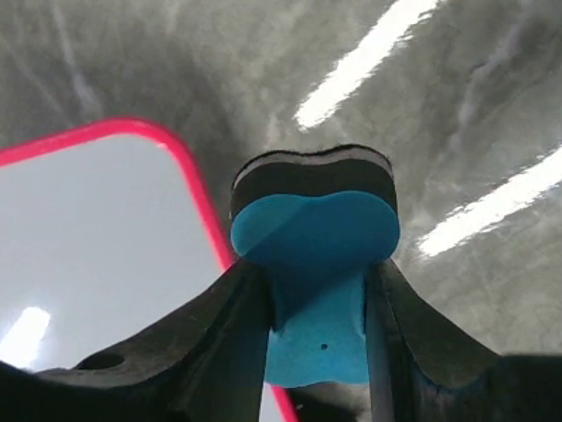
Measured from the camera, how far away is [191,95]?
0.23 meters

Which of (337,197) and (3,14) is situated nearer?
(337,197)

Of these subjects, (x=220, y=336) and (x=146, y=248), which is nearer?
(x=220, y=336)

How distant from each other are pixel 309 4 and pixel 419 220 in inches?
3.39

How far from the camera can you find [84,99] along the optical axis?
0.27m

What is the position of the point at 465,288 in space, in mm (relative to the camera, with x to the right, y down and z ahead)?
(71, 30, 210)

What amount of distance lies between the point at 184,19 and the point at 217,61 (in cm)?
2.0

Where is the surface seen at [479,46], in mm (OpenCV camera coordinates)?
(59, -49, 158)

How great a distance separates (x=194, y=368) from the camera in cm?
7.6

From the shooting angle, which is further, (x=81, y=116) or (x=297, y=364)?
(x=81, y=116)

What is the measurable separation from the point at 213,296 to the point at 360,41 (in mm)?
106

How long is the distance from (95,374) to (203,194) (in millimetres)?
154

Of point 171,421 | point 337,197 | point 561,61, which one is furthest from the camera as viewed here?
point 561,61

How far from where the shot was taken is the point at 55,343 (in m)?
0.25

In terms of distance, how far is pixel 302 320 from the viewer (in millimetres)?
140

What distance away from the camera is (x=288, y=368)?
0.496ft

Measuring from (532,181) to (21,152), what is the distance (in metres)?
0.18

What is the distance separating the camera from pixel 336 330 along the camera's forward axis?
142mm

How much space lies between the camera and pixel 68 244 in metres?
0.23

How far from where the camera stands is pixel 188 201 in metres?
0.23

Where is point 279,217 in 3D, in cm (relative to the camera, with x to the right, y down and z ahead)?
(0.0, 0.1, 12.3)

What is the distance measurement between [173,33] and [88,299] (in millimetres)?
115

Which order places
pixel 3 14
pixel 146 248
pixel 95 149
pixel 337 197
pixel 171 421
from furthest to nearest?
pixel 3 14, pixel 146 248, pixel 95 149, pixel 337 197, pixel 171 421
